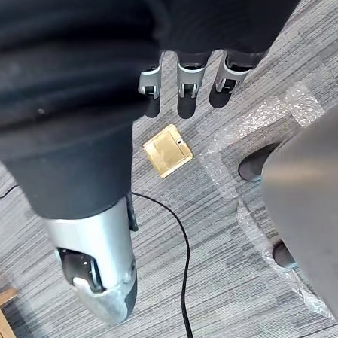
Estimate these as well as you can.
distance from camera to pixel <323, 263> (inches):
6.4
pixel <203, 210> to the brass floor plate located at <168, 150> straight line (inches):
7.8
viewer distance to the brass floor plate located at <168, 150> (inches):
25.3
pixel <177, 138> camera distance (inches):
25.1
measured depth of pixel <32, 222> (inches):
32.2
